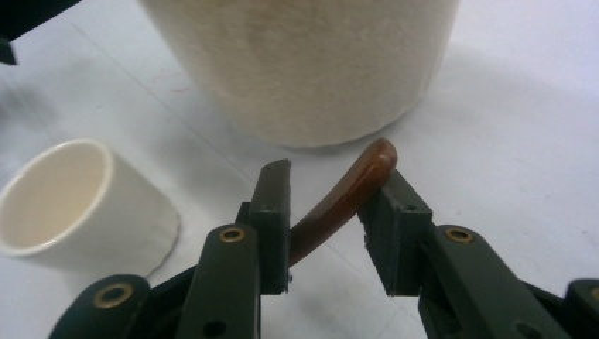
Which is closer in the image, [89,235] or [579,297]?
[579,297]

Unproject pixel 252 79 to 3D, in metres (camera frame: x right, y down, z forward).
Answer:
(-0.021, -0.042, 0.142)

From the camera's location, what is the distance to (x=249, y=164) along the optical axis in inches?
8.51

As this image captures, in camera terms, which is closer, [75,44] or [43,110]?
[43,110]

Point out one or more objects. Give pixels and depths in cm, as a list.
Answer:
- cup (62,198): 17.3 cm
- brown handle (339,202): 9.1 cm
- container (304,64): 13.0 cm

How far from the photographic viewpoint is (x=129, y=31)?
0.356 meters

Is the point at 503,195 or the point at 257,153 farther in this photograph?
the point at 257,153

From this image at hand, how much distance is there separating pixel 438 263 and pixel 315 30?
0.092 metres

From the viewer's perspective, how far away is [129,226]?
155 millimetres

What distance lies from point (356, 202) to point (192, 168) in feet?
0.545

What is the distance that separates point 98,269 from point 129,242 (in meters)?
0.020

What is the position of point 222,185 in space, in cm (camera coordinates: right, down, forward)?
(-5.2, 1.1, 21.2)

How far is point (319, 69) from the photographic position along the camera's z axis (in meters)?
0.133

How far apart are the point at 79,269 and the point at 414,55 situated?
196 millimetres

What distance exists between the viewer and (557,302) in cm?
6.1

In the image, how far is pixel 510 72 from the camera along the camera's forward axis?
0.684 feet

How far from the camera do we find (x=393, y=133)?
0.667 feet

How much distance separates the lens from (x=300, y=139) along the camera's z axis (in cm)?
18.1
